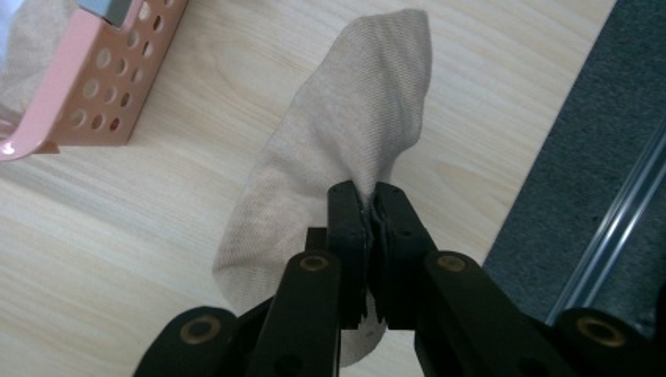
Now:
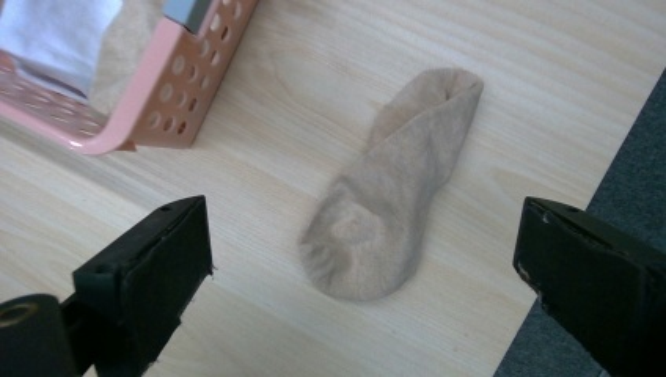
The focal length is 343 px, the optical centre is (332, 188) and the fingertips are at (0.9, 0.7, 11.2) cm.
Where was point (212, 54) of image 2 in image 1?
[144, 45]
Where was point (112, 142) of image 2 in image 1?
[28, 145]
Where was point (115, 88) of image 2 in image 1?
[29, 83]
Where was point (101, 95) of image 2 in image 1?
[12, 90]
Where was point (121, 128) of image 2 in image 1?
[39, 128]
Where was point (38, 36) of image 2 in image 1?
out of view
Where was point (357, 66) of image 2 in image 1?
[301, 59]
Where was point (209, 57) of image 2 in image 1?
[141, 48]
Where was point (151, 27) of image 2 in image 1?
[68, 14]
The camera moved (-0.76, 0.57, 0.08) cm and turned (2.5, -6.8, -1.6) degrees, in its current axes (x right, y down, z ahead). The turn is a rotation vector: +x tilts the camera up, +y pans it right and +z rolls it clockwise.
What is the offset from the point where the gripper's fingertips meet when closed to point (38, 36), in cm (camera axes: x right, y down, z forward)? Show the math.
In image 1: out of view, so can't triangulate
Estimated depth ≈ 19.3 cm
Right of the camera ≈ -16.7 cm
Down from the camera ≈ -8.6 cm
Offset = (right, down, depth) - fingertips = (-16.7, -8.6, 19.3) - (0.9, 0.7, 11.2) = (-17.6, -9.3, 8.1) cm
Would closing now pinch that exact spot? no
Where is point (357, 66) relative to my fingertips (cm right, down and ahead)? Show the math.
In image 1: (301, 59)
Lens distortion: small
Corrected for the turn = (301, 59) rotated by (-2.5, 6.8, 1.6) degrees = (345, 76)
Parallax in x = 345 - 357 = -12 px
Pixels from centre = 345 - 332 = 13 px
Depth = (focal length · move right - pixels from centre · move ahead) / parallax = (343 · (-0.76) - 13 · 0.08) / (-12) = (-260.68 - 1.04) / (-12) = -261.72 / (-12) = 21.8 cm
Right of the camera = (x - centre x) · depth / focal length = (357 - 332) · 21.8 / 343 = 1.6 cm
Down from the camera = (y - centre y) · depth / focal length = (66 - 188) · 21.8 / 343 = -7.8 cm
Offset = (right, down, depth) - fingertips = (1.6, -7.8, 21.8) - (0.9, 0.7, 11.2) = (0.7, -8.5, 10.6) cm
Would closing now pinch that exact spot? no
